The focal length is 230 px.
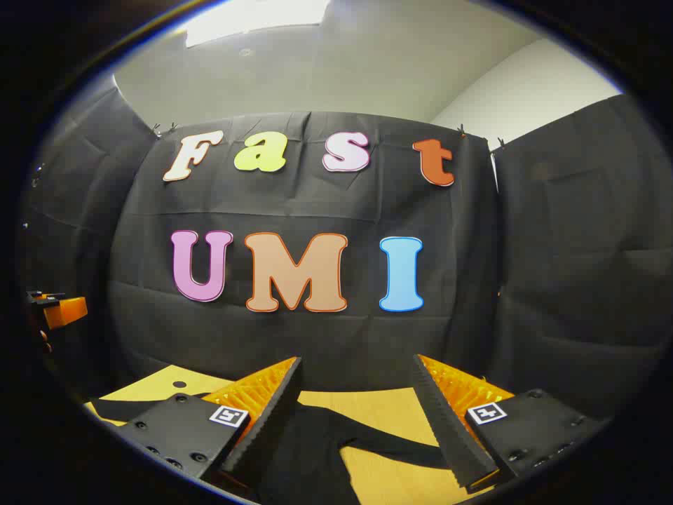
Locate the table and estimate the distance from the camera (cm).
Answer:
(385, 407), 54.0 cm

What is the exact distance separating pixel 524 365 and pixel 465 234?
26.89 inches

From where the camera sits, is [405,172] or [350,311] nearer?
[350,311]

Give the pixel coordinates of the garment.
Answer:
[308,449]

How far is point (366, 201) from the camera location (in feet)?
2.719

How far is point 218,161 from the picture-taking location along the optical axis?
33.10 inches

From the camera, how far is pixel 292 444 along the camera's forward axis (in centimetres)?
32.3

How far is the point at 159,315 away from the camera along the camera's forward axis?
0.686 metres

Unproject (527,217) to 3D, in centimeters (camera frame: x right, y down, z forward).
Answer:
(83.9, -20.5, 76.4)

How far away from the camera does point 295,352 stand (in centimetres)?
69.8

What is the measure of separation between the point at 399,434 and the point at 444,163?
1.192m

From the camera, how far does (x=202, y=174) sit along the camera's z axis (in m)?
0.825

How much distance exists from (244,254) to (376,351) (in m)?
0.589

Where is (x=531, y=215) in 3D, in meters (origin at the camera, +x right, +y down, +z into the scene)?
(0.843, -0.214, 0.743)

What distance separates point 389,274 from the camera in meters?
0.777

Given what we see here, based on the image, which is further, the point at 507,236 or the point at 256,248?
the point at 507,236

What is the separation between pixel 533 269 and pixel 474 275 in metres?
0.278

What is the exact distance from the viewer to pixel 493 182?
0.953 meters
